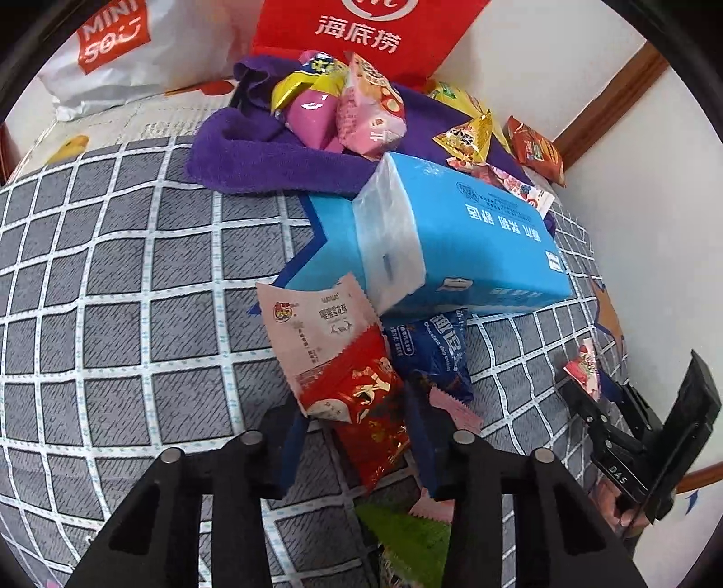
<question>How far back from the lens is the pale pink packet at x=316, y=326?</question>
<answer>0.118 metres</answer>
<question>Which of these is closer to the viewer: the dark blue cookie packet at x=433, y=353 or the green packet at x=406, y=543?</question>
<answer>The green packet</answer>
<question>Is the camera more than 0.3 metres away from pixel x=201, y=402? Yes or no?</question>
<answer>No</answer>
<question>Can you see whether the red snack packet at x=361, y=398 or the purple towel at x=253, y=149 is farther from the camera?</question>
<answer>The purple towel</answer>
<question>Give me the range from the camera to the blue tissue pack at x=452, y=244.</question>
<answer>0.123 metres</answer>
